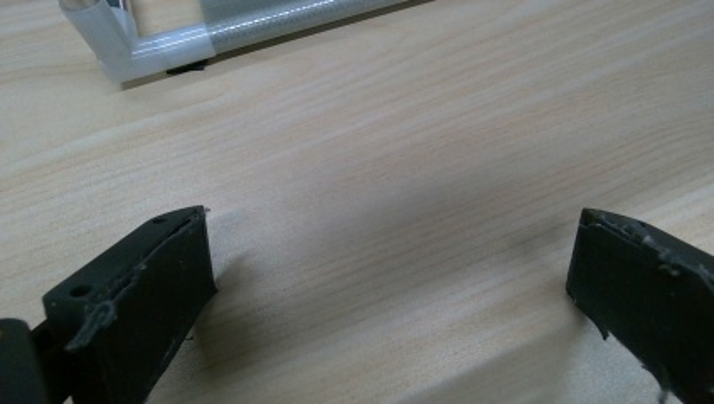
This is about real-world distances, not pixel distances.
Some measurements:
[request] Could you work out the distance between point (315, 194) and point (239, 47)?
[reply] 7.0 cm.
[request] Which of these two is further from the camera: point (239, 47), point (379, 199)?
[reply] Point (239, 47).
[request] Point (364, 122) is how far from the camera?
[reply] 12.2 cm.
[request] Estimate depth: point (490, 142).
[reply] 11.9 cm.
